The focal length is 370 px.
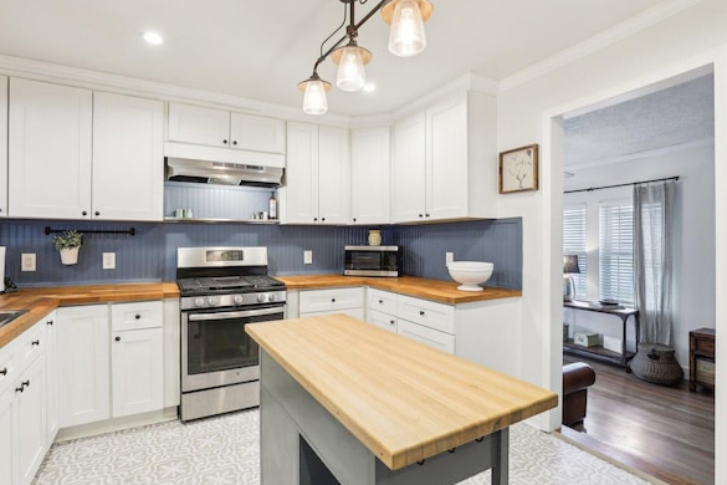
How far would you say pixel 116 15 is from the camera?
1924 millimetres

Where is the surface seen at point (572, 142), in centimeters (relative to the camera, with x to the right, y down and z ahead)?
(243, -117, 445)

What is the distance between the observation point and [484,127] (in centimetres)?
285

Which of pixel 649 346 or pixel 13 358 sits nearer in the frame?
pixel 13 358

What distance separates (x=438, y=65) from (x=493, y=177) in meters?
0.93

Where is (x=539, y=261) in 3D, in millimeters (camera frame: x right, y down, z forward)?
(1203, 132, 2596)

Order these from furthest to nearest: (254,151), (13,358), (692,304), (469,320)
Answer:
(692,304) > (254,151) > (469,320) > (13,358)

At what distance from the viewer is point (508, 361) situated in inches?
107

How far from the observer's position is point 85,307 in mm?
2317

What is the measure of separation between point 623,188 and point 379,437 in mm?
5625

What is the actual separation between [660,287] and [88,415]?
5832 mm

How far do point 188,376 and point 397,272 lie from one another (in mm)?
1966

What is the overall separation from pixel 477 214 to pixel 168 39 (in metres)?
2.33

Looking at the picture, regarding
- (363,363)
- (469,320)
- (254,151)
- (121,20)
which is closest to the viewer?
(363,363)

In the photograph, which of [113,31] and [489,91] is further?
[489,91]

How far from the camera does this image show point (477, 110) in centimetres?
281

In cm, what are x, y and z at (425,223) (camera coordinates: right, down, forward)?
(56, -18, 343)

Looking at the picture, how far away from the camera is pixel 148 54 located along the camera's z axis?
232 cm

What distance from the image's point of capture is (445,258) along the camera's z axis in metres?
3.47

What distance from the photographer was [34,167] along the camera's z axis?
7.94ft

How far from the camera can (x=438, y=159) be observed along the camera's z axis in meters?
3.01

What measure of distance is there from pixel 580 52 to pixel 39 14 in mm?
3070
